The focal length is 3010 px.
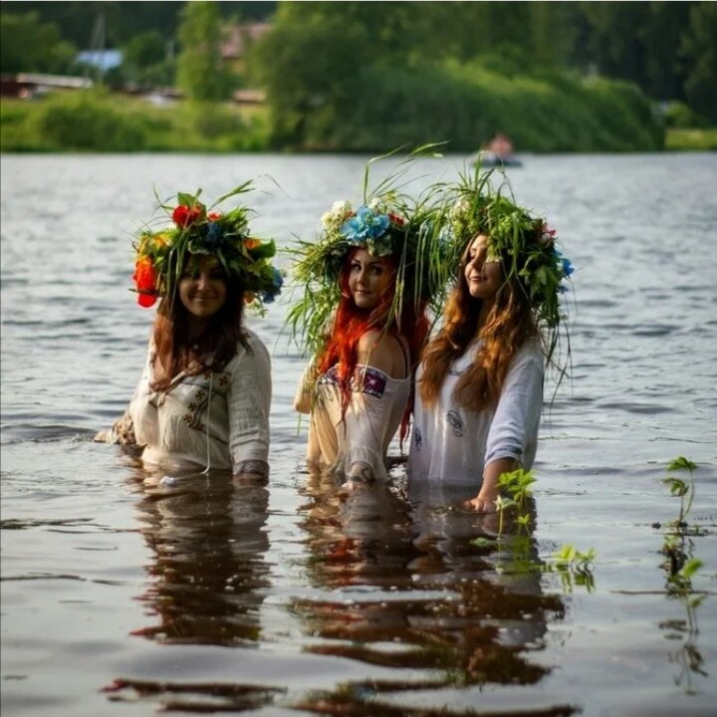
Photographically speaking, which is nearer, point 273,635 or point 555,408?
point 273,635

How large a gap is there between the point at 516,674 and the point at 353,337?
15.1 feet

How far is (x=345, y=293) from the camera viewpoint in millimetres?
14460

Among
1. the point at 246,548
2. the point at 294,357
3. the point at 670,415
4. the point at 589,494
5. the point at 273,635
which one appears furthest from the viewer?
the point at 294,357

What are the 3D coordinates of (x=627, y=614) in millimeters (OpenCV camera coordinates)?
(991, 943, 11079)

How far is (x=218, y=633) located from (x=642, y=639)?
1.48 metres

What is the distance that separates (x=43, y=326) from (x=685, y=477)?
15123 millimetres

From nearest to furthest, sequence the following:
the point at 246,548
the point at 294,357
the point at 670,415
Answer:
the point at 246,548
the point at 670,415
the point at 294,357

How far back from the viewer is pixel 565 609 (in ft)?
36.5

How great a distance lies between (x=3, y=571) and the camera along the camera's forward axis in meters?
11.9

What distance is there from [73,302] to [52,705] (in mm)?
26331

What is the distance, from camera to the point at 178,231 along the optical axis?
14.1 metres

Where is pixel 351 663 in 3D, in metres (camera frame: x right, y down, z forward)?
(-0.02, 1.00, 9.90)

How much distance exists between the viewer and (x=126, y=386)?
2364 centimetres

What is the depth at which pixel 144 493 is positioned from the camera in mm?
14934

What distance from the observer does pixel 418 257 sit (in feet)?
46.0

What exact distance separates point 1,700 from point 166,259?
16.9 ft

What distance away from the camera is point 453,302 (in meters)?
13.8

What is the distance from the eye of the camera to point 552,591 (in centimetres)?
1163

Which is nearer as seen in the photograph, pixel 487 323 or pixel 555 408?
pixel 487 323

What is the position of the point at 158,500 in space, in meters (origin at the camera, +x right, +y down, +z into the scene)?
(-0.97, 0.69, 14.62)

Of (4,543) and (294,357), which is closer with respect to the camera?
(4,543)

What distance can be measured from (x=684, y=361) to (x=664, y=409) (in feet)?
15.2
